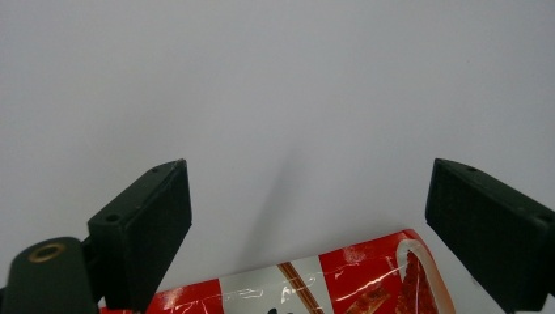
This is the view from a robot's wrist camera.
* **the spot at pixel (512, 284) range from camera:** 6.7 centimetres
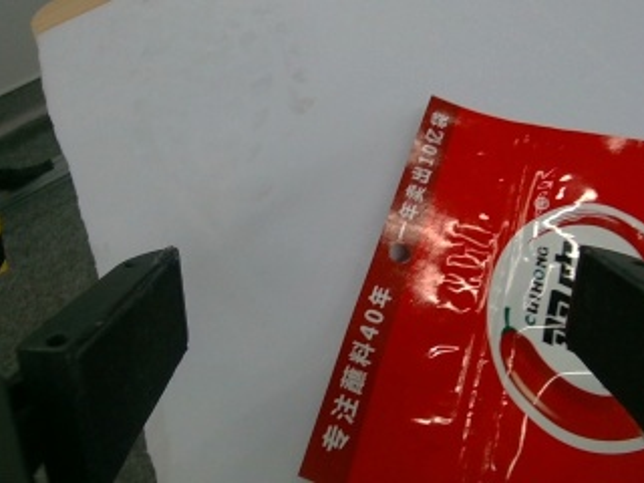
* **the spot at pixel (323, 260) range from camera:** 17.5 centimetres
